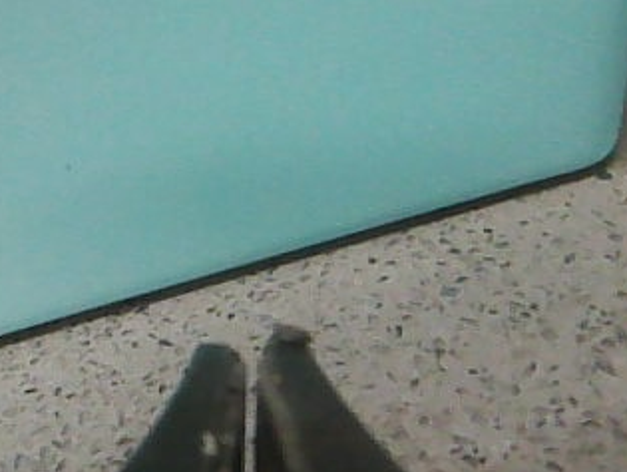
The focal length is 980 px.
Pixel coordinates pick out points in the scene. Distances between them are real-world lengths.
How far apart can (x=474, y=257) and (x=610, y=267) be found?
26 mm

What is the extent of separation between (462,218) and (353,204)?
0.096ft

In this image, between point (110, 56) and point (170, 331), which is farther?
point (170, 331)

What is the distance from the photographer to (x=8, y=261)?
18.7 cm

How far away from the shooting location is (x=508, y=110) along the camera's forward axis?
0.644 ft

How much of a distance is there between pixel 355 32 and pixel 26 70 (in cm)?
5.7

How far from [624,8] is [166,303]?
109 mm

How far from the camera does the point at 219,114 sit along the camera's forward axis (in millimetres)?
177

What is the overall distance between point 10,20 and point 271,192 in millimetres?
63

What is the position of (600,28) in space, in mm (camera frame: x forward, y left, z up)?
(188, -54, 39)

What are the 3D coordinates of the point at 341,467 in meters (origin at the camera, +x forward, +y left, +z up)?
(0.086, -0.002, -0.020)

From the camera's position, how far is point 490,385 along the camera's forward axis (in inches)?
7.21

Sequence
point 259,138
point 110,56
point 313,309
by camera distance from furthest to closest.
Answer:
point 313,309 → point 259,138 → point 110,56

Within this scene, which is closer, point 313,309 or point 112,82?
point 112,82

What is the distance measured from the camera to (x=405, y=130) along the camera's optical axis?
0.192 meters

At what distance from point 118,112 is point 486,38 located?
0.069 metres

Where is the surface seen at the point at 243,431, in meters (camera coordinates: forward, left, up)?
(0.093, 0.007, -0.018)

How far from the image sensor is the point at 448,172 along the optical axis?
0.670 ft

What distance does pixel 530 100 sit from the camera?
0.643 ft

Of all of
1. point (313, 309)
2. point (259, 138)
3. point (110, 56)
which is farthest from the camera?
point (313, 309)

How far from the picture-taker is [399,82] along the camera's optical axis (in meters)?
0.183

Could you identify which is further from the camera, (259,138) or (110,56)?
(259,138)

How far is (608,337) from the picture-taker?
188 mm
